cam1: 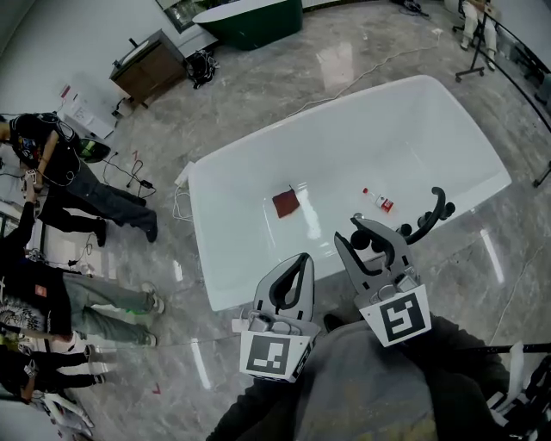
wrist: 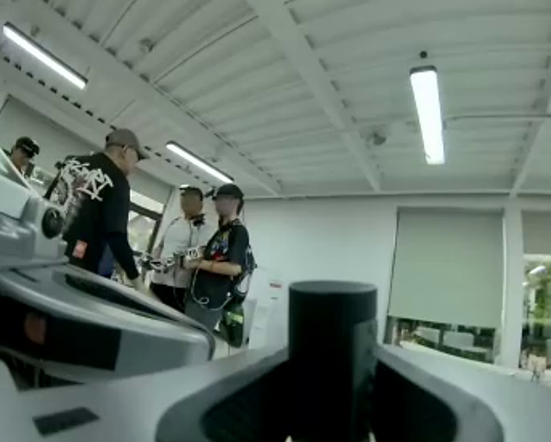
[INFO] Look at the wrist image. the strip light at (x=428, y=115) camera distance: 1.53 metres.
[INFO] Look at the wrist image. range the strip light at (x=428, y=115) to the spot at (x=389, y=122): 0.58 metres.
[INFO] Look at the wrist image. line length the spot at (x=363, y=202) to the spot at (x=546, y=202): 2.70 metres.
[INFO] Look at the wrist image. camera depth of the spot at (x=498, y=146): 1.86 metres.
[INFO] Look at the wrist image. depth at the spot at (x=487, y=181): 2.35 metres.
